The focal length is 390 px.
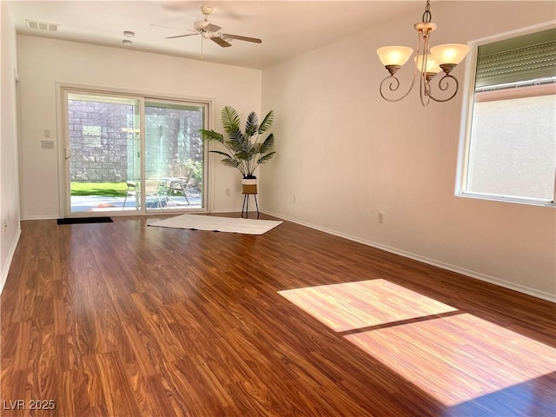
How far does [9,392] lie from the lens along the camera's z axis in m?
1.69

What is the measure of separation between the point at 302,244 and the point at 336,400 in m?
3.18

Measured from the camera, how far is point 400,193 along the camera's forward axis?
450cm

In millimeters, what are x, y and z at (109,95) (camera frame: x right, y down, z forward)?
(-2785, -1869, 6375)

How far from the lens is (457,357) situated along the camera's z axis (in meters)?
2.15

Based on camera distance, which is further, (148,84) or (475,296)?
(148,84)

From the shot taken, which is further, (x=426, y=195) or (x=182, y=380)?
(x=426, y=195)

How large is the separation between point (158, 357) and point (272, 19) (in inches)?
161

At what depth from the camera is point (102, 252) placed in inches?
163

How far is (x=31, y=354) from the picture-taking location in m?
2.02

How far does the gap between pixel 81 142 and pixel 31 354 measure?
16.4 ft

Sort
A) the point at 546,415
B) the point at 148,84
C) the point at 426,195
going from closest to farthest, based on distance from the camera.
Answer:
the point at 546,415
the point at 426,195
the point at 148,84

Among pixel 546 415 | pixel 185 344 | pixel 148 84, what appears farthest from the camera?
pixel 148 84

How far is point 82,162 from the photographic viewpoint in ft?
20.6

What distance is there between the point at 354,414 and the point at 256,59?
6171 millimetres

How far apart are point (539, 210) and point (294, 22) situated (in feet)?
11.2

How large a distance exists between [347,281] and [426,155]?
1711 mm

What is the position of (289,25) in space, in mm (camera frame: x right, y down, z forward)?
(148, -2313, 4891)

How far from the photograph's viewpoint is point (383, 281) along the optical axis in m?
3.48

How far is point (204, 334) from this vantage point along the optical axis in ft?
7.68

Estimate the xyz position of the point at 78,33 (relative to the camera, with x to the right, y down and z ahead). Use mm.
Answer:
(-2839, -2493, 5508)

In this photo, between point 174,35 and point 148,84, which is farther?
point 148,84

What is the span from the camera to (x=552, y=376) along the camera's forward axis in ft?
6.51
